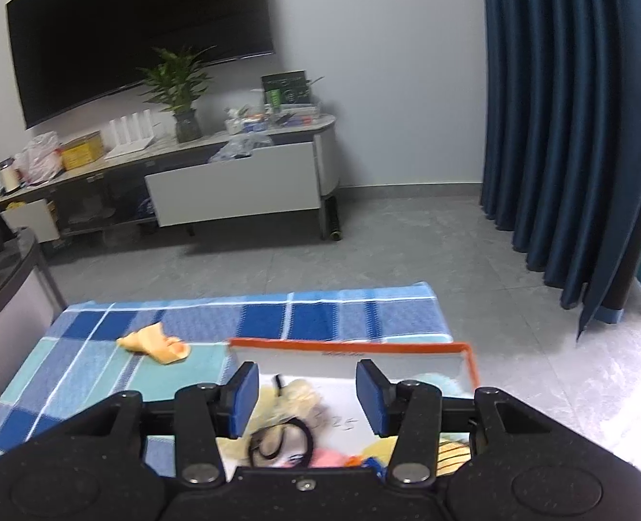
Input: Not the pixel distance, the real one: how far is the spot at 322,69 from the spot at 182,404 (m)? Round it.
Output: 1.49 m
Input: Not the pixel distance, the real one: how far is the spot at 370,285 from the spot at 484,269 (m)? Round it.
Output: 0.39 m
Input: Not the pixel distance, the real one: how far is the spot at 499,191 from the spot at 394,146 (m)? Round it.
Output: 0.49 m
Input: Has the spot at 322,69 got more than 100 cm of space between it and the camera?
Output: yes
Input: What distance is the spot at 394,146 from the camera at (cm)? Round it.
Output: 150 cm
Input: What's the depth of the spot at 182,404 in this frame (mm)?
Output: 78 mm
